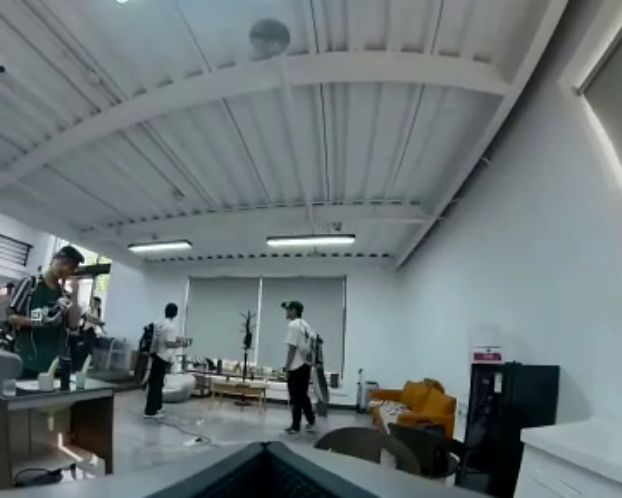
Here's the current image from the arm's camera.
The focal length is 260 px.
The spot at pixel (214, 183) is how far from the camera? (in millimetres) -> 2958 millimetres
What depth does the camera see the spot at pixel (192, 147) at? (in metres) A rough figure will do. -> 2.38 metres
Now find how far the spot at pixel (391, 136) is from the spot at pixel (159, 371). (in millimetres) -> 3646 millimetres
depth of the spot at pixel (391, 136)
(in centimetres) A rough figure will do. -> 232 centimetres
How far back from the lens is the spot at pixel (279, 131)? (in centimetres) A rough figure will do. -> 229 centimetres
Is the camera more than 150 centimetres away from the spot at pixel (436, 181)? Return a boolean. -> True
